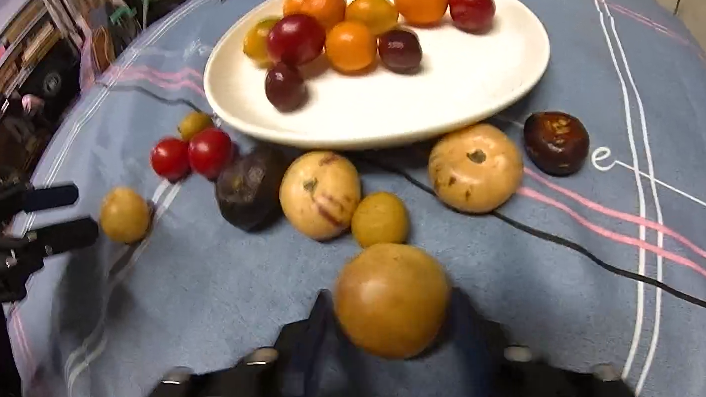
**For a vector drawn from the bigger round tan fruit at pixel x=391, y=295 to the dark fruit at pixel x=555, y=137 in image coordinates, does its horizontal component point left or right?**
Right.

**If this photo were flipped upside down, would the bigger round tan fruit at pixel x=391, y=295 appear above the dark fruit at pixel x=555, y=137?**
Yes.

**Which direction, left or right in the image, do you nudge the dark fruit at pixel x=555, y=137 to move it nearer the bigger round tan fruit at pixel x=391, y=295?**
Left.

**For a person standing where the camera is and facing the same way, which hand, left or right, is farther from the white plate at pixel x=469, y=76?**
Left.

**Would the orange at pixel x=422, y=0 have a smaller row number than the bigger round tan fruit at pixel x=391, y=295 in an image array where row 0 is the top?**
Yes.

